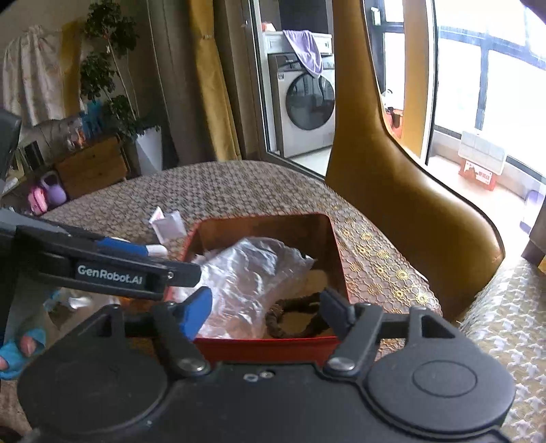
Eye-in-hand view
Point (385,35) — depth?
approx. 166.7 cm

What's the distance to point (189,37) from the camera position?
approx. 119.4 cm

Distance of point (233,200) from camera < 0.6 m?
yep

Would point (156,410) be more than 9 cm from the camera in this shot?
nope

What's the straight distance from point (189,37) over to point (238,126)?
approx. 71.3 cm

